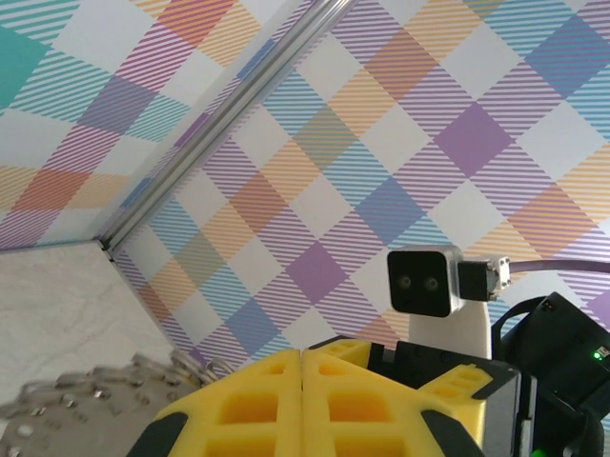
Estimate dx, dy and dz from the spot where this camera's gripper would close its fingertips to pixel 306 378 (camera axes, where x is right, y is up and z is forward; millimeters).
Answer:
(1, 5, -18)

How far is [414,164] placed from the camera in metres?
0.64

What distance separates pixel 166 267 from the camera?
0.80 meters

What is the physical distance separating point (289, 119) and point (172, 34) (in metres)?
0.26

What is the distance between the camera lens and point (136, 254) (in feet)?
2.69

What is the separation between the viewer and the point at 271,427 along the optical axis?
0.06 meters

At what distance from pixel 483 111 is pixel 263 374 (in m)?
0.64

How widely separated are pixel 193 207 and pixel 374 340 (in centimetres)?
44.3

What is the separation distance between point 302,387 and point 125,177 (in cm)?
70.2

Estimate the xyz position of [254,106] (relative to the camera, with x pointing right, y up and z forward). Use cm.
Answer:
(-8.5, 23.5, 70.9)

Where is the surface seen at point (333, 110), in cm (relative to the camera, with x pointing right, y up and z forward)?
(6.0, 21.4, 67.1)

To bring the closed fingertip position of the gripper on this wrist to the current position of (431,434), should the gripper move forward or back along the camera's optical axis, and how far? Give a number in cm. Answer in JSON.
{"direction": "back", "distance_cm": 3.5}

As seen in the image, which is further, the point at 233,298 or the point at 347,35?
the point at 233,298

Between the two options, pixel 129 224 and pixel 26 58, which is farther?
pixel 129 224

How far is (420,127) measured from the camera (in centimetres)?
62.9

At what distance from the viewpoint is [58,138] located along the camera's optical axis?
499 mm

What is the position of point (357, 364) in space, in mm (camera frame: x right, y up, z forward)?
(34, -79, 220)

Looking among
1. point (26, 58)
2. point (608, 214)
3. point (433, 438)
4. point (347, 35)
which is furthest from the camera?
point (347, 35)

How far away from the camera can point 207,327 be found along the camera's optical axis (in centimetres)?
78.1

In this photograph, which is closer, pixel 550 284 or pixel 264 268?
pixel 550 284

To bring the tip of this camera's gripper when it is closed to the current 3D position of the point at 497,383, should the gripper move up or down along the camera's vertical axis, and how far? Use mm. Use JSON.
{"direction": "down", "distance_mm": 33}

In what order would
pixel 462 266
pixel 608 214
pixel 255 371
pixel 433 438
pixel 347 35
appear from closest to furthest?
pixel 433 438 < pixel 255 371 < pixel 462 266 < pixel 608 214 < pixel 347 35

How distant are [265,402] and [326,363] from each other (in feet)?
0.06

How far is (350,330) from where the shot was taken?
693 mm

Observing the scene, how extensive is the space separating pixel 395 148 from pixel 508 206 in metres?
0.20

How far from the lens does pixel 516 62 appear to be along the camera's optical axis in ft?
1.90

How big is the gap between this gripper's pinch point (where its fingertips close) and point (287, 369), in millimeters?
14
